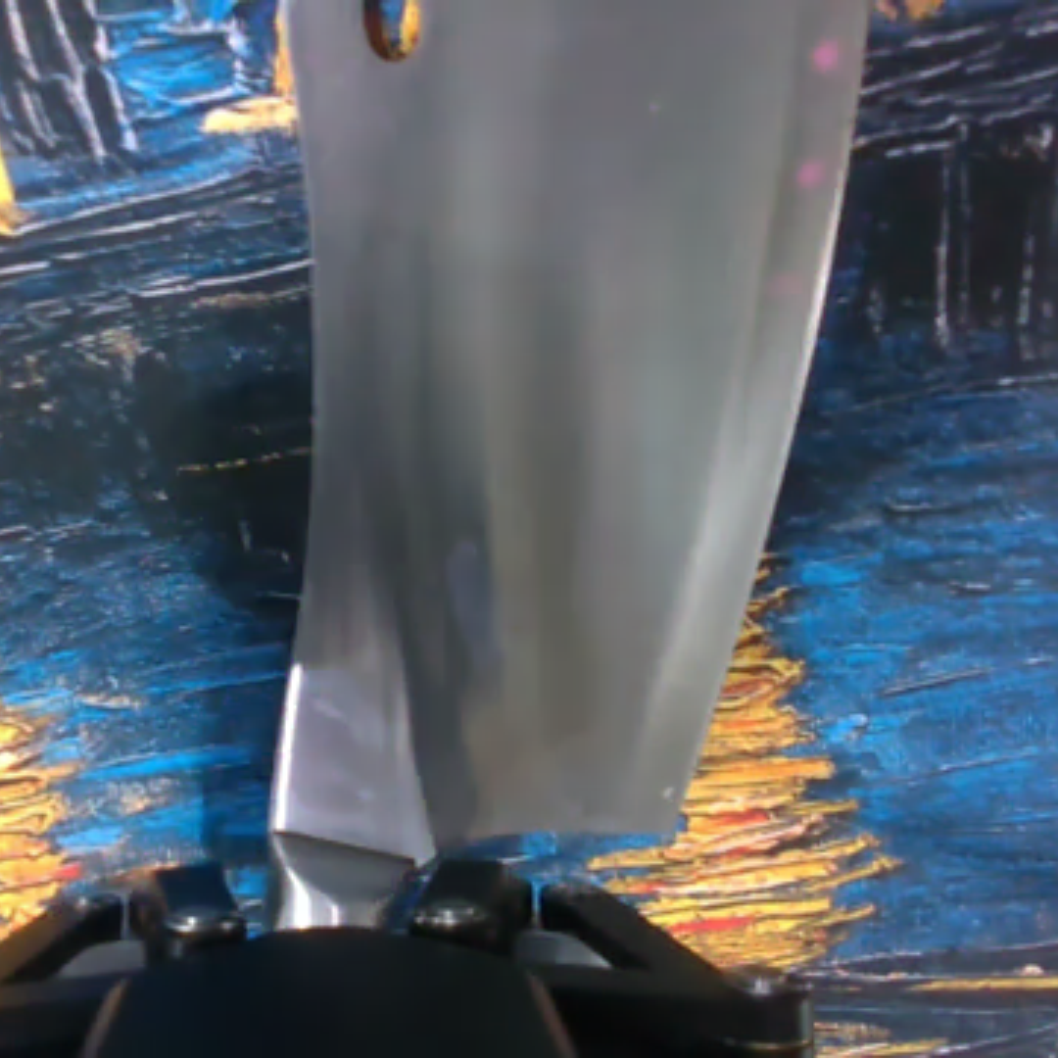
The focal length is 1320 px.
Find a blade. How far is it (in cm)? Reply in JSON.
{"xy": [574, 171], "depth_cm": 20.2}
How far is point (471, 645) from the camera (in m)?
0.244
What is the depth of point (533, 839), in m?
0.268
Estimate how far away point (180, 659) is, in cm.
24.0
